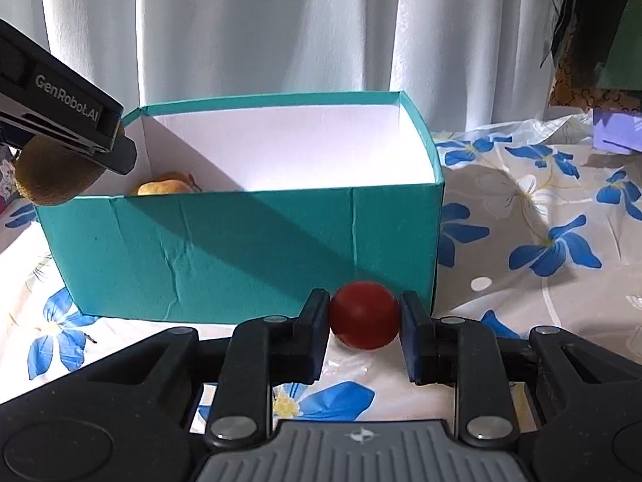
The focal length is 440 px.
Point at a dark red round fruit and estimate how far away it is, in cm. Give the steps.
Pixel: (363, 308)
Endpoints: (364, 280), (364, 349)
Size in the image = 349 − 280 = 69 px
Real size ≈ 2.2 cm
Depth = focal length × real size / size in the image = 440 × 2.2 / 69 = 14.0 cm
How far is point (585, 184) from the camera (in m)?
0.476
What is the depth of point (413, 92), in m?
0.580
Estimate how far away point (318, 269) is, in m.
0.271
